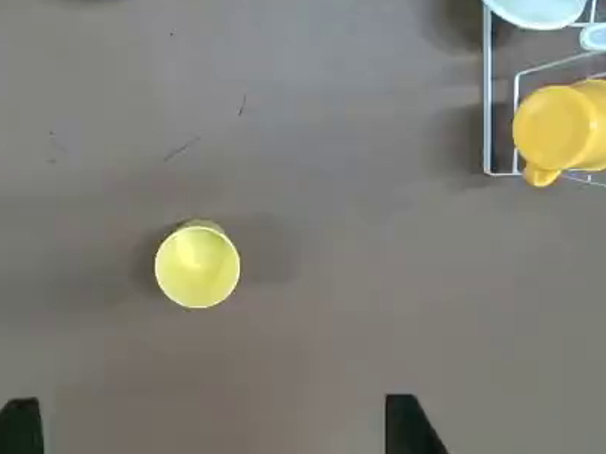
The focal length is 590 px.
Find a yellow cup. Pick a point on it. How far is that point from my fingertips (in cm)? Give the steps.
Where the fingertips would meet: pixel (218, 398), depth ≈ 15.6 cm
Yellow cup: pixel (582, 124), depth ≈ 42.8 cm
Ahead = object depth − fingertip depth = 42.8 − 15.6 = 27.2 cm
Right of the fingertips ≈ 25.3 cm
Down from the fingertips ≈ -10.6 cm
Total distance = √(ahead² + right² + down²) = √(27.2² + 25.3² + (-10.6)²) = 38.6 cm
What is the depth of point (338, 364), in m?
0.63
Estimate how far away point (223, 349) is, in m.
0.62
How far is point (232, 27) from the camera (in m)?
0.57
